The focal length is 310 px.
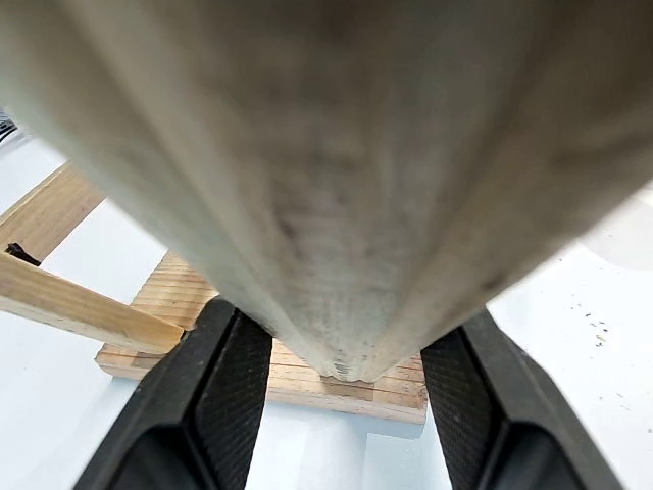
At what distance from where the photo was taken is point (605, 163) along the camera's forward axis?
34 millimetres

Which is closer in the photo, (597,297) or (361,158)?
(361,158)

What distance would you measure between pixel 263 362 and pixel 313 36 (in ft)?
0.239

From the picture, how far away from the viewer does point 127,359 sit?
0.185m

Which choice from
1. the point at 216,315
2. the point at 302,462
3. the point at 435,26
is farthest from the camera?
the point at 302,462

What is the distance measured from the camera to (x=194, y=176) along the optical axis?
1.48 inches

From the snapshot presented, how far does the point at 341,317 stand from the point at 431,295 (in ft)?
0.058

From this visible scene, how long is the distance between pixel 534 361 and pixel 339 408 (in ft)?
0.438

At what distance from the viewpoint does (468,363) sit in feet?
0.202

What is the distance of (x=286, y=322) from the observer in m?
0.065

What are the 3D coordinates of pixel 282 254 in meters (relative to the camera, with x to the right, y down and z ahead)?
(-0.008, -0.001, 0.047)

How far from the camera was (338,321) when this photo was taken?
61 mm

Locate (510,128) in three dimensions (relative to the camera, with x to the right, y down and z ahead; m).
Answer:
(0.018, -0.014, 0.032)

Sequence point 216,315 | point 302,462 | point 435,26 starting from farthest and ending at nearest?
point 302,462 > point 216,315 > point 435,26

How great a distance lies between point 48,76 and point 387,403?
152 mm

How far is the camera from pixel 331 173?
35 mm

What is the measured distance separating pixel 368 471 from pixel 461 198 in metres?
0.175

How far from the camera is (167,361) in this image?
0.061 meters

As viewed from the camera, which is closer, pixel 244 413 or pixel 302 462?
pixel 244 413

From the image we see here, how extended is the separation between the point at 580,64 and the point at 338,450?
191mm

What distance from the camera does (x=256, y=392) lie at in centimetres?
7.7

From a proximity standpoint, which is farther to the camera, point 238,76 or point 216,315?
point 216,315

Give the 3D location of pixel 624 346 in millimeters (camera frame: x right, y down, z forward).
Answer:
(184, 53, 195)
